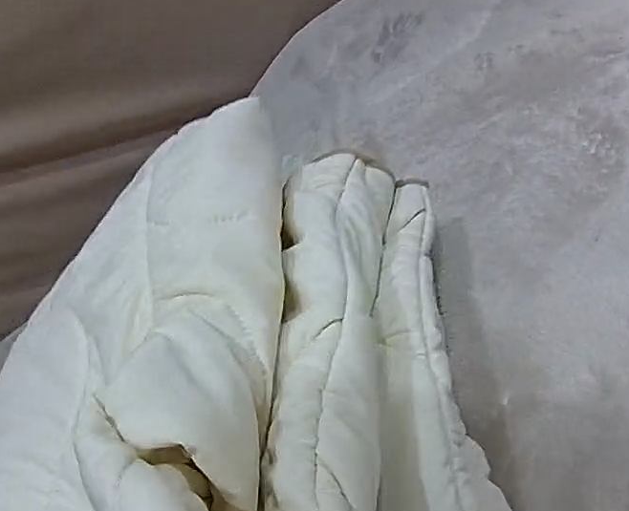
1. The spot at pixel (6, 306): how much farther than the spot at pixel (502, 187)? Roughly is fine.
roughly 18 inches
2. The spot at pixel (561, 128): how much farther than the spot at pixel (627, 252)? Roughly is fine.
roughly 3 inches
3. The spot at pixel (384, 81): how much farther than the spot at pixel (218, 458)? Roughly is fine.
roughly 13 inches
4. How far off is the spot at pixel (21, 123) from whoever took this picture? Roughly is fine.
roughly 23 inches
5. Estimate the true distance between the spot at pixel (561, 128) and the spot at pixel (21, 123). Roughly is fine.
roughly 22 inches
6. Please determine how far apart the spot at pixel (384, 81) and the spot at pixel (218, 458) are. Roughly is fine.
roughly 15 inches
7. The spot at pixel (6, 306) from the spot at pixel (502, 187), distance? Roughly is fine.
roughly 27 inches
